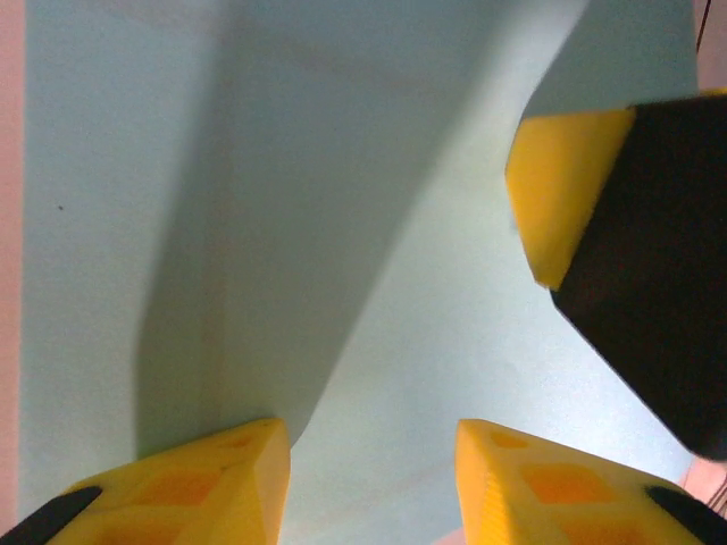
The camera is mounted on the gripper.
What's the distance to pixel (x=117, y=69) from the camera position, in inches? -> 2.5
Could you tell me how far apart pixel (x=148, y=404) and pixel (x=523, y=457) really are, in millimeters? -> 63
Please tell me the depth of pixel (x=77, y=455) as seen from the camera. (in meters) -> 0.070
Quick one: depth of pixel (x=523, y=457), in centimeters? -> 7.3
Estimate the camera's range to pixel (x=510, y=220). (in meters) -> 0.131
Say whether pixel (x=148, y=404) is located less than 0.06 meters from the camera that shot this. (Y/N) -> N
